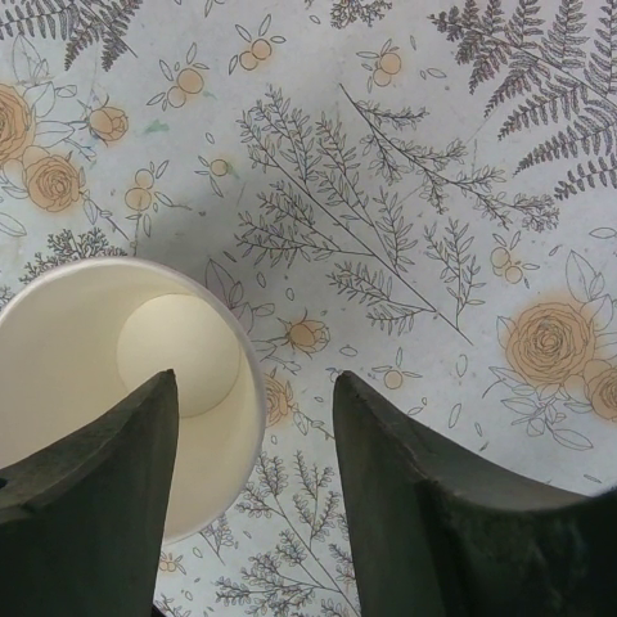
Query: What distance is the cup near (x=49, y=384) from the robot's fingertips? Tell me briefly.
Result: The Euclidean distance from the gripper fingertips to the cup near (x=49, y=384) is 8.6 centimeters.
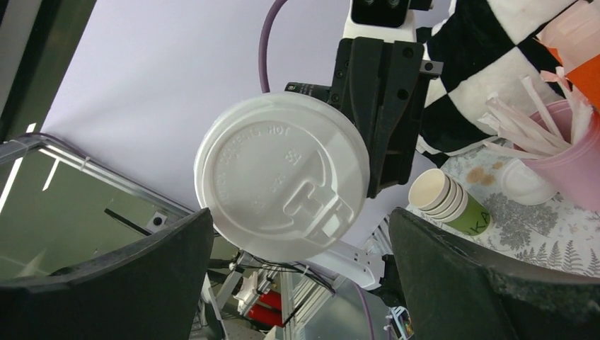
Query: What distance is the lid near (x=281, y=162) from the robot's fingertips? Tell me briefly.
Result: The Euclidean distance from the gripper fingertips to the lid near (x=281, y=162) is 2.5 centimeters.
